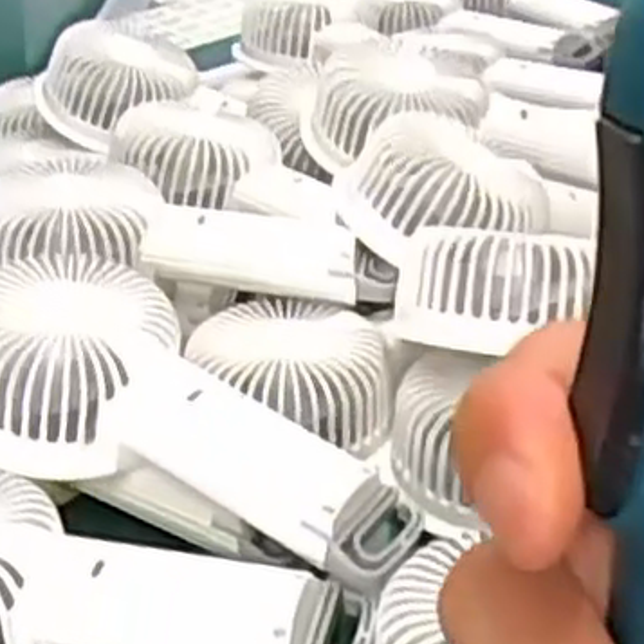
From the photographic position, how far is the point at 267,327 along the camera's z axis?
48.3 cm

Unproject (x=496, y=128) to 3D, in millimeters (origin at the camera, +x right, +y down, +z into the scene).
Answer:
(80, -88, 568)

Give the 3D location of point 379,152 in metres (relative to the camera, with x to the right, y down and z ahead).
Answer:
(0.024, -0.070, 0.509)

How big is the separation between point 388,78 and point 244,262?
0.440 feet

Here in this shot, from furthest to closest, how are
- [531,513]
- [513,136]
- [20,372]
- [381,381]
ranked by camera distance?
[513,136], [381,381], [20,372], [531,513]

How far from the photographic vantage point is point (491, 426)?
16.1 cm

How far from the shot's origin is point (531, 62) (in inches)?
29.19

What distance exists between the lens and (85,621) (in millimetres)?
379

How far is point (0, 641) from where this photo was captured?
38.0 cm

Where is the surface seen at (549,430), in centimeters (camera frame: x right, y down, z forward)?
(2.8, 1.3, 15.6)

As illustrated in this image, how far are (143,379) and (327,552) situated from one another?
0.085m

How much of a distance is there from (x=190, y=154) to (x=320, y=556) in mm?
224

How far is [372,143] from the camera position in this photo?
512mm

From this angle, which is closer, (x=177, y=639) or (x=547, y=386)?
(x=547, y=386)

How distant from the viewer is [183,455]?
16.20 inches

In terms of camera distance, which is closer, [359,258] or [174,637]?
[174,637]

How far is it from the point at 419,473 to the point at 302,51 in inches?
13.76

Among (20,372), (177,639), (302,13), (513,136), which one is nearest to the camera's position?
(177,639)

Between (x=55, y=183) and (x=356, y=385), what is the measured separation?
0.508 feet

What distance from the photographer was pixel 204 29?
3.088 ft

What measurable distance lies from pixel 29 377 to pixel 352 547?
0.398 feet

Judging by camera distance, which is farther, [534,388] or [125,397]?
[125,397]

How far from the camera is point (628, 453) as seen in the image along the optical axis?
0.504ft
